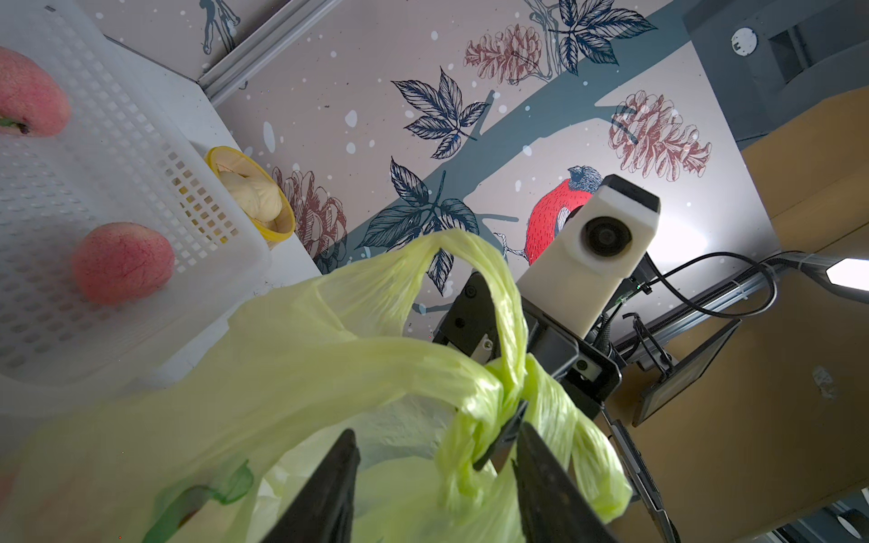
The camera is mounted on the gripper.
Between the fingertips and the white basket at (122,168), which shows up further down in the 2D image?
the fingertips
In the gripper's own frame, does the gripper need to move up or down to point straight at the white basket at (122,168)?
up
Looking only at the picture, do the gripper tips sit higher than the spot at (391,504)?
yes
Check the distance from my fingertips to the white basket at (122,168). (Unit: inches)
roughly 16.8 in
